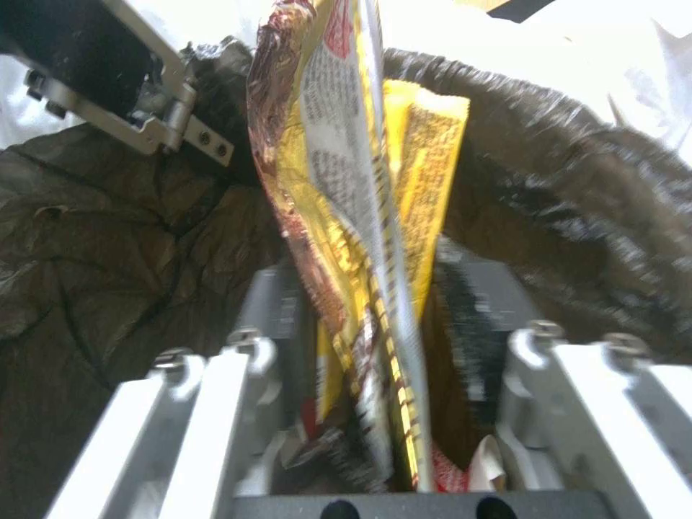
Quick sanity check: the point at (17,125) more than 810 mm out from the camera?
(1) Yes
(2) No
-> 2
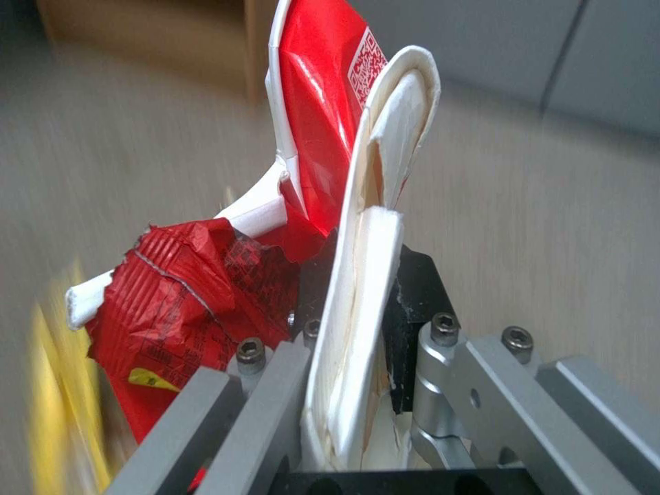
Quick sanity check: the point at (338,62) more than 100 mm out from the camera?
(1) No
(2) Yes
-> 2
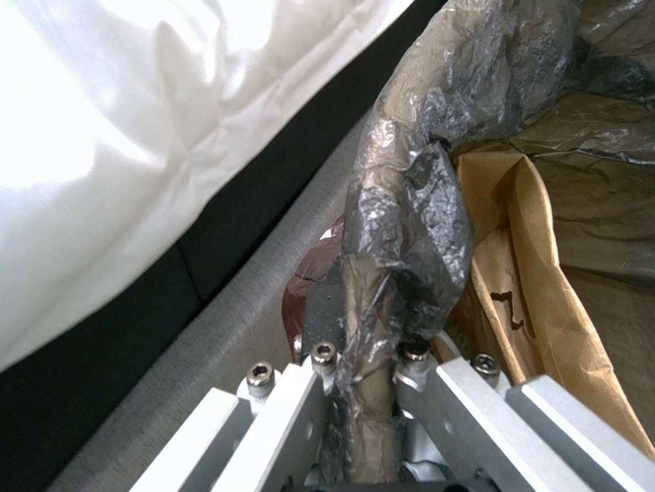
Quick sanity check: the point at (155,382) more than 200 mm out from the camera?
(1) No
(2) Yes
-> 2
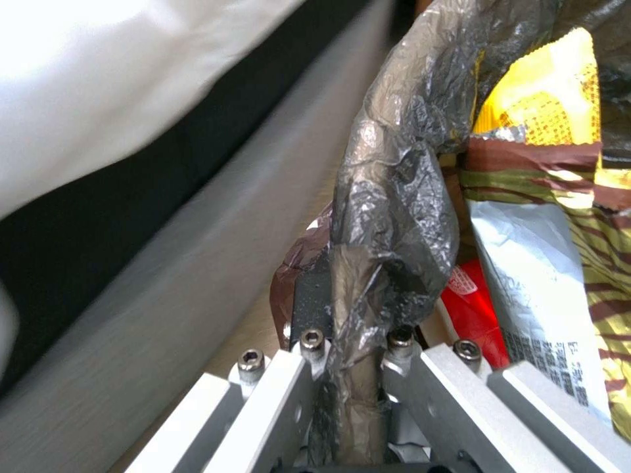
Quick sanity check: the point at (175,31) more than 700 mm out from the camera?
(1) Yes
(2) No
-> 2
